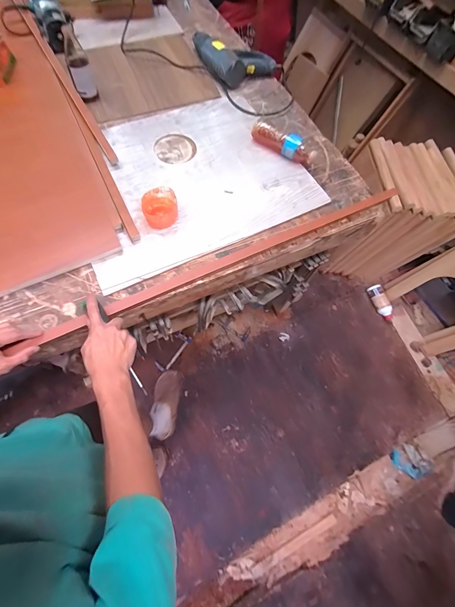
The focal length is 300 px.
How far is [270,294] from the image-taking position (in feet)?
3.24

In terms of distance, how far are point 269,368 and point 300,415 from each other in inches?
9.24

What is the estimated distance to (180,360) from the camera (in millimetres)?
1378

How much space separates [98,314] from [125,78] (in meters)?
0.78

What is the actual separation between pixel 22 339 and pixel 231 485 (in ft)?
3.48

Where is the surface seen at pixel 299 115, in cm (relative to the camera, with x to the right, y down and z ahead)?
(21.8, -57.7, 87.6)

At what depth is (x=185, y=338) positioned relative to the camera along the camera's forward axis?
1405mm

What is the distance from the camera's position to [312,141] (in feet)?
2.69

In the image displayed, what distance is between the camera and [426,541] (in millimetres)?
1277

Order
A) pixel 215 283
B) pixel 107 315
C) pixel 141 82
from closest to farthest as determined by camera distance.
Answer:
pixel 107 315, pixel 215 283, pixel 141 82

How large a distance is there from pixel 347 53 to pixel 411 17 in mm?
417

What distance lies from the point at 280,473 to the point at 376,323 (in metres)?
0.84

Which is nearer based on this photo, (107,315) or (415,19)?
(107,315)

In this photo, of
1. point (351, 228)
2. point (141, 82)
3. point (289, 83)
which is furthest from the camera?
point (289, 83)

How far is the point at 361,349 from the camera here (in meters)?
1.56

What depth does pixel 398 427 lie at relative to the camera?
1.42 meters

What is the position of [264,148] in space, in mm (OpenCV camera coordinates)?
(100, -429, 787)

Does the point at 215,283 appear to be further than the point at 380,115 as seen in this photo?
No

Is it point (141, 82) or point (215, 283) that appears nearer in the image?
point (215, 283)

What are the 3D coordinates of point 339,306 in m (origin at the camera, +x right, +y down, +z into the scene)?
(0.592, 0.008, 1.608)

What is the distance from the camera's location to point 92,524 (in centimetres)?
41.4

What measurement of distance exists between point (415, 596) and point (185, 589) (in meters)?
0.86

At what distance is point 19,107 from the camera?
73.9 centimetres
